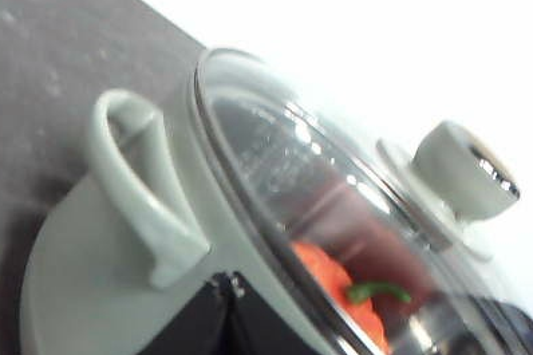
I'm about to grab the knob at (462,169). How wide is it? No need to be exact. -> Around 3 cm.
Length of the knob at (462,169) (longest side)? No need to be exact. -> Around 5 cm.
